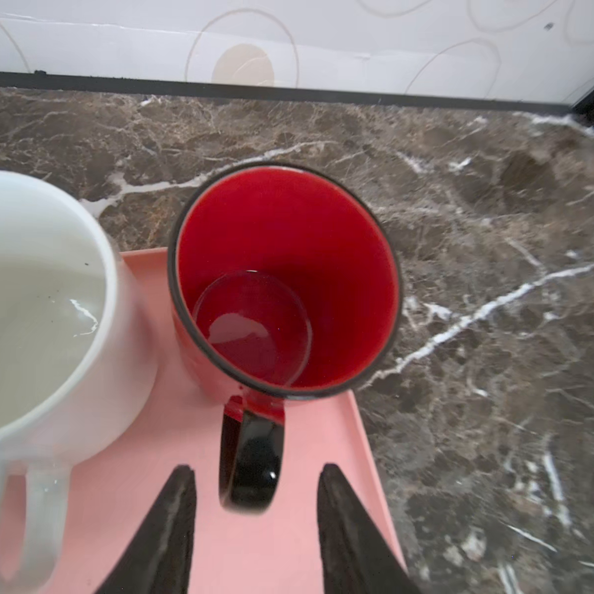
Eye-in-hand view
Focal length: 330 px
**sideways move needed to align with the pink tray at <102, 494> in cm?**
left 7.0 cm

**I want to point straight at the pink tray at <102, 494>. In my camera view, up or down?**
down

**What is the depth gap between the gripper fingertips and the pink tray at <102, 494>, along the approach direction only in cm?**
4.0 cm

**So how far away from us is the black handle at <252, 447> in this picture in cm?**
10.3 cm

